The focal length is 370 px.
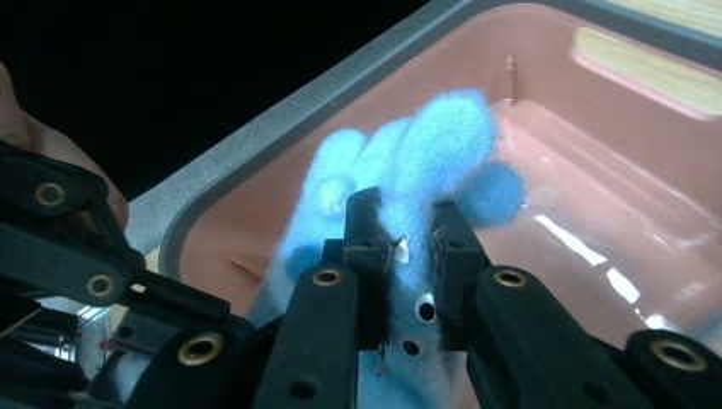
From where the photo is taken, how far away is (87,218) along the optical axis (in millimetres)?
90

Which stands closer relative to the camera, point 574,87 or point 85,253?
point 85,253

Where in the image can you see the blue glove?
(426, 145)

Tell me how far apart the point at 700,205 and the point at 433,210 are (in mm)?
201

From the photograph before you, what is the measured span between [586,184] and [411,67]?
130 millimetres

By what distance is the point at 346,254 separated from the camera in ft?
0.247

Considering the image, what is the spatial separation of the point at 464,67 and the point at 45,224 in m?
0.238

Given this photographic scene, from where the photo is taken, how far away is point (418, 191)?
3.31 inches

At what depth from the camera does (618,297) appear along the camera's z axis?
0.628ft

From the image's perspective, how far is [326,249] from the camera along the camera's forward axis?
0.277 feet

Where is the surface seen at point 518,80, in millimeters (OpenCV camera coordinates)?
(111, -87, 259)

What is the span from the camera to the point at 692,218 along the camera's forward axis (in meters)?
0.197

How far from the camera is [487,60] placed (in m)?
0.250

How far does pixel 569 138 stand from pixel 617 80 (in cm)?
5.3

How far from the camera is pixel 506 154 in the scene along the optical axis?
0.256 m

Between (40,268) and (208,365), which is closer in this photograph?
(208,365)

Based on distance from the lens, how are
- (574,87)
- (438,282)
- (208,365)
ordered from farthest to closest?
1. (574,87)
2. (438,282)
3. (208,365)

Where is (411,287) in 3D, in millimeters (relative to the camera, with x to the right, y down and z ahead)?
(11, 18, 80)

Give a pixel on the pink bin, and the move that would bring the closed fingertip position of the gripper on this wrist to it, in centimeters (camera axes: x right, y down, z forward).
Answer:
[596,196], offset (13.3, -1.1, 10.8)
